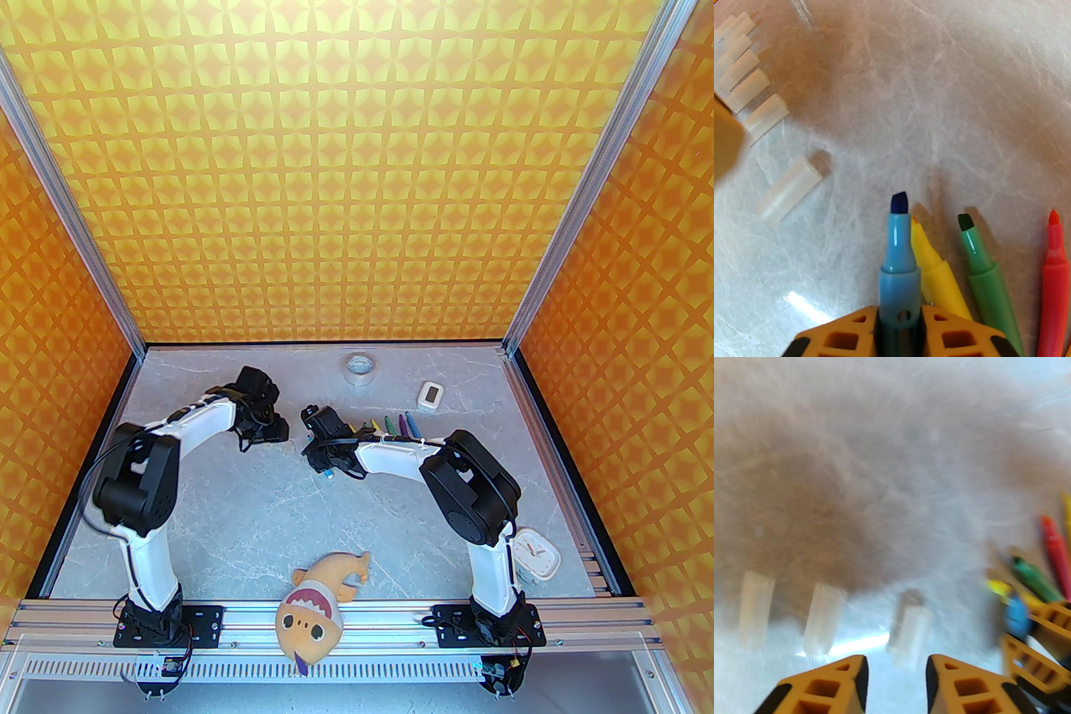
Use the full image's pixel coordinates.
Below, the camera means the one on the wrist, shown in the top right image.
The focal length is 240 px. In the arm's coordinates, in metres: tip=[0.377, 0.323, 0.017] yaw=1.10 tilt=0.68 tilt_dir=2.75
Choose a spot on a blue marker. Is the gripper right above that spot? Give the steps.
Blue marker: pixel (897, 258)
Going straight down, the gripper lands at: (897, 308)
Offset right in the picture ≈ 0.000 m
Offset up in the picture ≈ 0.024 m
Picture right, in the arm's axes = (cos(yaw), sin(yaw)) = (cos(1.10), sin(1.10)) = (0.454, 0.891)
Picture up, in the arm's axes = (-sin(yaw), cos(yaw)) = (-0.891, 0.454)
Move = offset right * picture right + offset up * picture up = 0.000 * (0.454, 0.891) + 0.024 * (-0.891, 0.454) = (-0.021, 0.011) m
Goal = tip + move = (0.377, 0.323) + (-0.021, 0.011) = (0.356, 0.334) m
Length of the move = sqrt((-0.021)^2 + 0.011^2) = 0.024 m
Lined up (within 0.02 m)? 0.024 >= 0.02, so no
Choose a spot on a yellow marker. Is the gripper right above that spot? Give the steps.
Yellow marker: pixel (936, 268)
Going straight down, the gripper lands at: (897, 308)
Offset right in the picture ≈ 0.016 m
Offset up in the picture ≈ 0.017 m
Picture right, in the arm's axes = (cos(yaw), sin(yaw)) = (cos(1.10), sin(1.10)) = (0.454, 0.891)
Picture up, in the arm's axes = (-sin(yaw), cos(yaw)) = (-0.891, 0.454)
Move = offset right * picture right + offset up * picture up = 0.016 * (0.454, 0.891) + 0.017 * (-0.891, 0.454) = (-0.008, 0.022) m
Goal = tip + move = (0.377, 0.323) + (-0.008, 0.022) = (0.369, 0.345) m
Length of the move = sqrt((-0.008)^2 + 0.022^2) = 0.023 m
Lined up (within 0.02 m)? 0.023 >= 0.02, so no
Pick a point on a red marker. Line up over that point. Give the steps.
Red marker: pixel (1055, 272)
Going straight down, the gripper lands at: (897, 308)
Offset right in the picture ≈ 0.074 m
Offset up in the picture ≈ 0.009 m
Picture right, in the arm's axes = (cos(yaw), sin(yaw)) = (cos(1.10), sin(1.10)) = (0.454, 0.891)
Picture up, in the arm's axes = (-sin(yaw), cos(yaw)) = (-0.891, 0.454)
Move = offset right * picture right + offset up * picture up = 0.074 * (0.454, 0.891) + 0.009 * (-0.891, 0.454) = (0.026, 0.070) m
Goal = tip + move = (0.377, 0.323) + (0.026, 0.070) = (0.403, 0.393) m
Length of the move = sqrt(0.026^2 + 0.070^2) = 0.075 m
Lined up before moving (within 0.02 m)? 0.075 >= 0.02, so no
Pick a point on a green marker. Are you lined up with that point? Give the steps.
Green marker: pixel (982, 264)
Going straight down, the gripper lands at: (897, 308)
Offset right in the picture ≈ 0.035 m
Offset up in the picture ≈ 0.018 m
Picture right, in the arm's axes = (cos(yaw), sin(yaw)) = (cos(1.10), sin(1.10)) = (0.454, 0.891)
Picture up, in the arm's axes = (-sin(yaw), cos(yaw)) = (-0.891, 0.454)
Move = offset right * picture right + offset up * picture up = 0.035 * (0.454, 0.891) + 0.018 * (-0.891, 0.454) = (0.000, 0.039) m
Goal = tip + move = (0.377, 0.323) + (0.000, 0.039) = (0.377, 0.362) m
Length of the move = sqrt(0.000^2 + 0.039^2) = 0.039 m
Lined up (within 0.02 m)? 0.039 >= 0.02, so no
